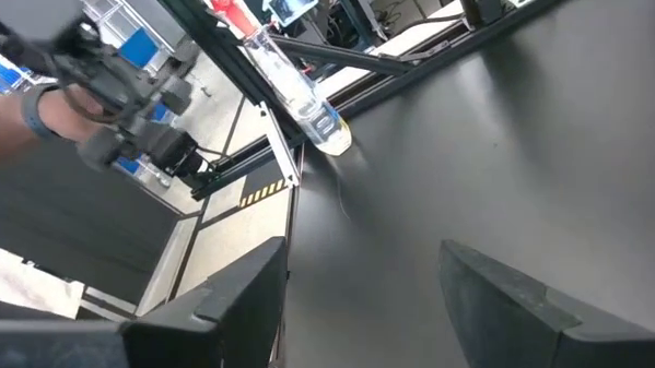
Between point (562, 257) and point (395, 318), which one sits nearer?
point (562, 257)

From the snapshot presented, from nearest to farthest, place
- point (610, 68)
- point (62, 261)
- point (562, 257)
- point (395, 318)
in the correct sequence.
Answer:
1. point (562, 257)
2. point (395, 318)
3. point (610, 68)
4. point (62, 261)

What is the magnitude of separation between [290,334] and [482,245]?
9.00 inches

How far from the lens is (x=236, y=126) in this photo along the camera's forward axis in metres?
3.31

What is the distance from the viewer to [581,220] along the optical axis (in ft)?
0.96

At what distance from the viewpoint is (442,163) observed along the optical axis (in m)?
0.42

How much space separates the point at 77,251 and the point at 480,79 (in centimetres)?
248.7

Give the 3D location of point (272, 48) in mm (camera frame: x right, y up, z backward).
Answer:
(-75, 187, -489)

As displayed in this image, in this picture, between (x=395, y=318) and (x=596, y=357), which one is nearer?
(x=596, y=357)

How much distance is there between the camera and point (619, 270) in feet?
0.83

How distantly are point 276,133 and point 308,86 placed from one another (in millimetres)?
115

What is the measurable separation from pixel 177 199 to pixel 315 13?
1.95 metres

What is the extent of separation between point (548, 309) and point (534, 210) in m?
0.30

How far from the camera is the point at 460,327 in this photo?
9.0 cm

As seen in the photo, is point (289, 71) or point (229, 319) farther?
point (289, 71)

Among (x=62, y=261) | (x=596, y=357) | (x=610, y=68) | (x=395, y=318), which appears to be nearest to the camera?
(x=596, y=357)

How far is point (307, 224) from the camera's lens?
501 millimetres

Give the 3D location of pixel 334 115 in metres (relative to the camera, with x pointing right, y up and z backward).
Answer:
(0.010, 0.104, -0.536)

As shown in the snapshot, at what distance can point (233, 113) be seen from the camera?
3.62 metres

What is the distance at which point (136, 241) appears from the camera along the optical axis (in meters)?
2.51

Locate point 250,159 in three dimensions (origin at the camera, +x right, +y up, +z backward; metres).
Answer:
(-0.153, 0.048, -0.711)

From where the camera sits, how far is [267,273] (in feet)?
0.27

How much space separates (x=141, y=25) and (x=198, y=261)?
2.99m
